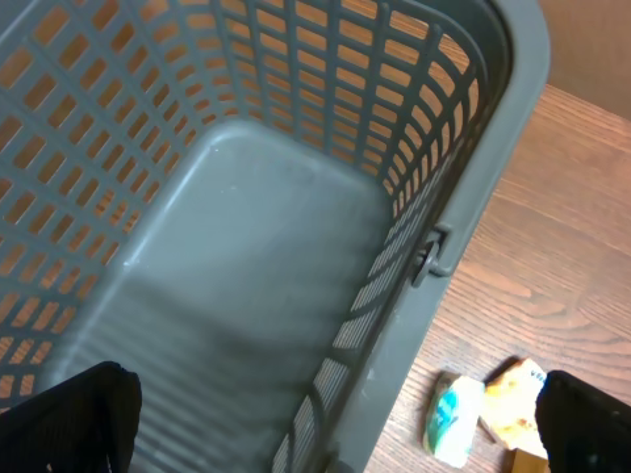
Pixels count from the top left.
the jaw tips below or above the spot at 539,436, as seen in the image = above
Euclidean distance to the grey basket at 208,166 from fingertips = 43.2 centimeters
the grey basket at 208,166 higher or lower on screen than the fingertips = higher
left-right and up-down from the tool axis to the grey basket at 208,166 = 14.3 centimeters to the left and 6.9 centimeters down
